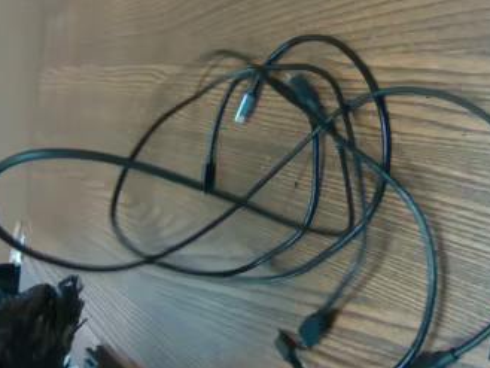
gap between jaw tips and the small plug at column 316, row 324?
=> 26.9 centimetres
